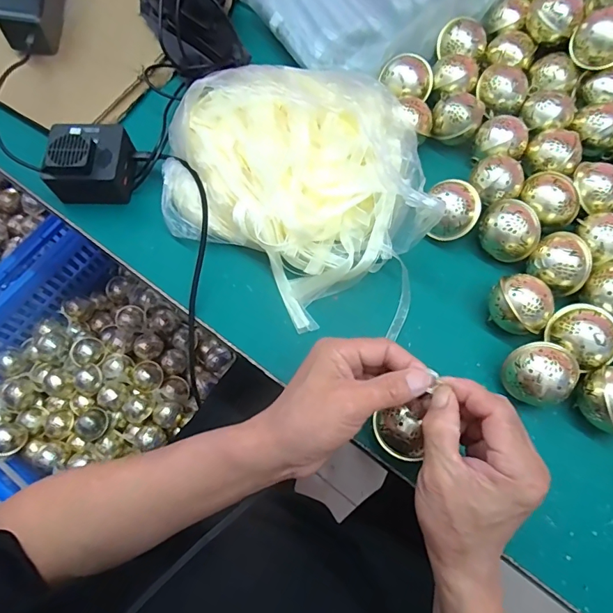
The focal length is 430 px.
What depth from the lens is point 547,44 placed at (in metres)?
0.546

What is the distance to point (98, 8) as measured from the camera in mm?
624

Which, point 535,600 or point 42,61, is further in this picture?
point 535,600

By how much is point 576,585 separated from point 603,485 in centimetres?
8.8

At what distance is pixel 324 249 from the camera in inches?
17.55

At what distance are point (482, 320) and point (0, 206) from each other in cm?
112.8

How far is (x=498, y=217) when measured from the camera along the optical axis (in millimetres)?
439

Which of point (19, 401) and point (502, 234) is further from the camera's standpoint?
point (19, 401)

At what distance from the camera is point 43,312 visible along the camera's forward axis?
96.4 cm

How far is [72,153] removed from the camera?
0.455 meters

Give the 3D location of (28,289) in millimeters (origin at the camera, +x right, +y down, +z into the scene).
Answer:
(-575, -35, 898)

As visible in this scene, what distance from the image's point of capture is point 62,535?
323 mm

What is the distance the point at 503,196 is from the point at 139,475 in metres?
0.432

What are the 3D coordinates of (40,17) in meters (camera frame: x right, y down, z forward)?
(-0.336, -0.364, 0.546)

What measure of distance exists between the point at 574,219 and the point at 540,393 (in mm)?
204

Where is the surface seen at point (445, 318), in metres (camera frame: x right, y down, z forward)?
(0.146, 0.013, 0.455)

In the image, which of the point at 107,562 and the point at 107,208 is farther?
the point at 107,208

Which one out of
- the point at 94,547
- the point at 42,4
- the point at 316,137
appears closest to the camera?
the point at 94,547

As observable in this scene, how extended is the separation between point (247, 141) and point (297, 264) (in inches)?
5.46

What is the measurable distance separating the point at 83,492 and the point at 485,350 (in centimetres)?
38.1

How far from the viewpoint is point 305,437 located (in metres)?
0.291

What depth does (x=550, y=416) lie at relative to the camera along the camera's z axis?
1.360 feet

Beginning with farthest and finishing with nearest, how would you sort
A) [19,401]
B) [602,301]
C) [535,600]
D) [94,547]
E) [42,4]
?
[535,600] → [19,401] → [42,4] → [602,301] → [94,547]
